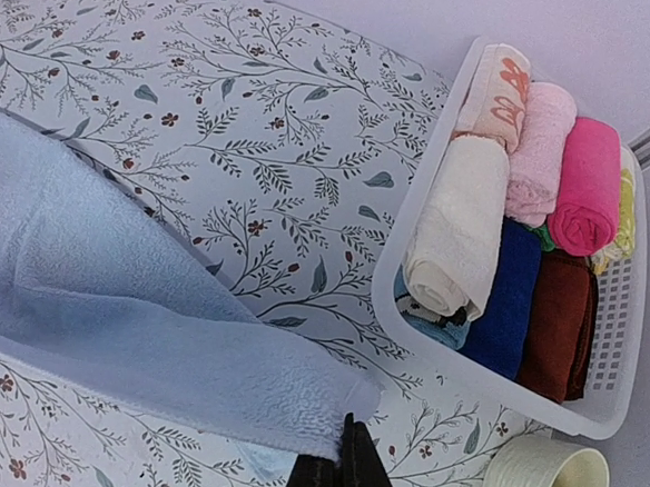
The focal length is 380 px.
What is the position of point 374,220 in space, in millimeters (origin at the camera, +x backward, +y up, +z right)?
(-351, 21, 46)

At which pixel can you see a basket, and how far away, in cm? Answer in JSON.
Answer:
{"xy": [617, 356], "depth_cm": 26.5}

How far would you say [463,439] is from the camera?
0.987 ft

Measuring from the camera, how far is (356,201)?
353mm

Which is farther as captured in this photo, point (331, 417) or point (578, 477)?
point (578, 477)

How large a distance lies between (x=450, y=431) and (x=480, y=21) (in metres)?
0.431

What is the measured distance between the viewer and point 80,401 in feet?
0.789

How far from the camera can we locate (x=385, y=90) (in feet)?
1.349

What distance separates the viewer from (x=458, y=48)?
401mm

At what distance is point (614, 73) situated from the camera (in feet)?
1.061

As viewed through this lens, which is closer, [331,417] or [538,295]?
[331,417]

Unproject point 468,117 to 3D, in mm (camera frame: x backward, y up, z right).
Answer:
(-280, 102, 115)

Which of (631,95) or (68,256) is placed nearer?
(68,256)

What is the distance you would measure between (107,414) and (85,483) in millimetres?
65

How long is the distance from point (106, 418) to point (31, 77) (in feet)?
1.221

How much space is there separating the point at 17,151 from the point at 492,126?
0.432 metres

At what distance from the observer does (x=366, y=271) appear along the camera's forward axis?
1.092 feet

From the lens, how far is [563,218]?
0.290m
